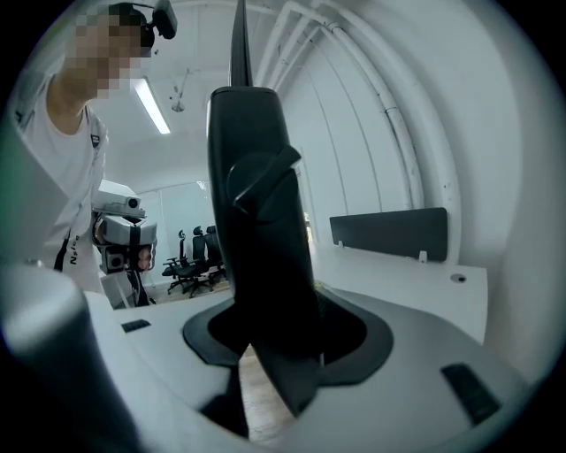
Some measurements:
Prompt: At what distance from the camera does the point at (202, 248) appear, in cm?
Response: 256.7

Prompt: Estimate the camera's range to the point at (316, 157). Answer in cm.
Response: 124.0

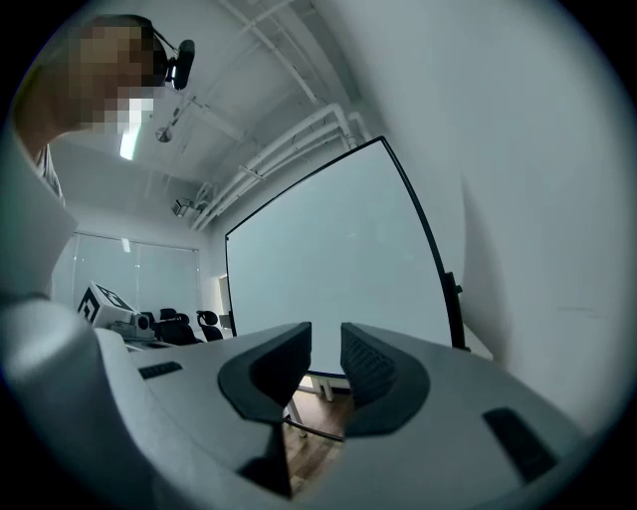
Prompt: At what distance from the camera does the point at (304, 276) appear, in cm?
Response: 65.7

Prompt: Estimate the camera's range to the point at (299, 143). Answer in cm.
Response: 158.0

